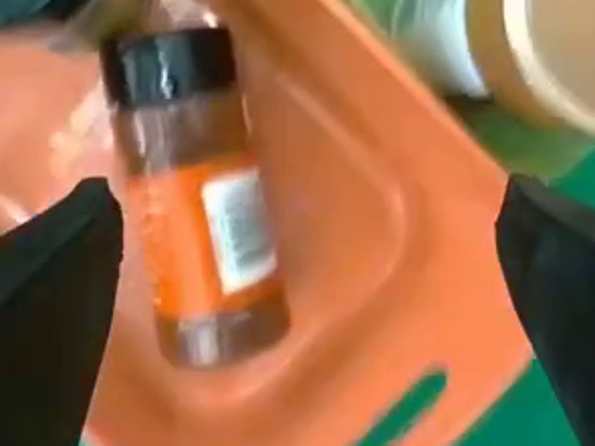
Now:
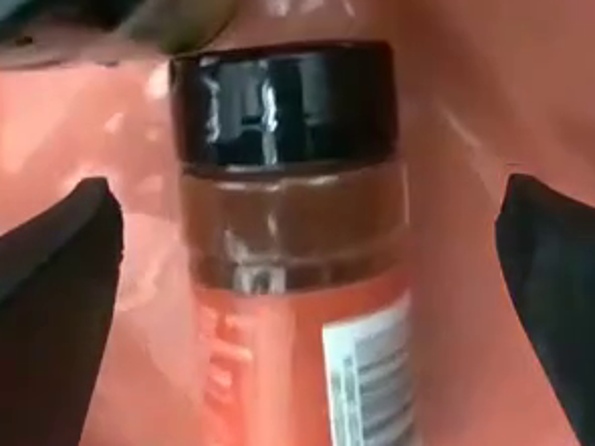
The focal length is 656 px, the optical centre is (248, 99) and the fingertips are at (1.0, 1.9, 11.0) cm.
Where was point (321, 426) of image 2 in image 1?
[208, 246]
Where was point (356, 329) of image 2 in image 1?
[221, 187]
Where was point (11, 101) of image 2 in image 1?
out of view
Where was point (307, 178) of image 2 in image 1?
[185, 102]
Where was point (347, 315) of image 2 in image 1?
[215, 179]
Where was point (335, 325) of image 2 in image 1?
[209, 185]
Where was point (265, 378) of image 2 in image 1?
[172, 223]
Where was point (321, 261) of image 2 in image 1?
[197, 149]
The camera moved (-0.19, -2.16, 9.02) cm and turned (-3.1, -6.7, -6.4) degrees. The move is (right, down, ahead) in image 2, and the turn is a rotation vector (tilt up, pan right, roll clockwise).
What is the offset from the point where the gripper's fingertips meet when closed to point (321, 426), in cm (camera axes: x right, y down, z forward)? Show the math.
Same point in image 1: (208, 246)
Lens distortion: small
Without the rotation = (208, 246) rotated by (3.1, 6.7, 6.4) degrees = (271, 208)
Disparity in y = 208 - 426 = -218 px
Pixels from centre = 208 - 99 = 109 px
Depth = (focal length * move down - pixels from centre * move ahead) / disparity = (656 * (-2.16) - 109 * 9.02) / (-218) = (-1416.96 - 983.18) / (-218) = -2400.14 / (-218) = 11.0 cm
Right of the camera = (x - centre x) * depth / focal length = (321 - 248) * 11.0 / 656 = 1.2 cm
Down from the camera = (y - centre y) * depth / focal length = (426 - 99) * 11.0 / 656 = 5.5 cm
From the fingertips = (right, down, depth) - fingertips = (1.2, 5.5, 11.0) - (1.0, 1.9, 11.0) = (0.2, 3.6, 0.0) cm
Would closing now pinch that exact spot? no
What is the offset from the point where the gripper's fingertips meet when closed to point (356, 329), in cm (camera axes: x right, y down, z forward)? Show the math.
Same point in image 1: (221, 187)
Lens distortion: small
Without the rotation = (221, 187) rotated by (3.1, 6.7, 6.4) degrees = (290, 152)
Disparity in y = 152 - 329 = -177 px
Pixels from centre = 152 - 99 = 53 px
Depth = (focal length * move down - pixels from centre * move ahead) / disparity = (656 * (-2.16) - 53 * 9.02) / (-177) = (-1416.96 - 478.06) / (-177) = -1895.02 / (-177) = 10.7 cm
Right of the camera = (x - centre x) * depth / focal length = (356 - 248) * 10.7 / 656 = 1.8 cm
Down from the camera = (y - centre y) * depth / focal length = (329 - 99) * 10.7 / 656 = 3.8 cm
From the fingertips = (right, down, depth) - fingertips = (1.8, 3.8, 10.7) - (1.0, 1.9, 11.0) = (0.8, 1.9, -0.3) cm
Would closing now pinch that exact spot? maybe
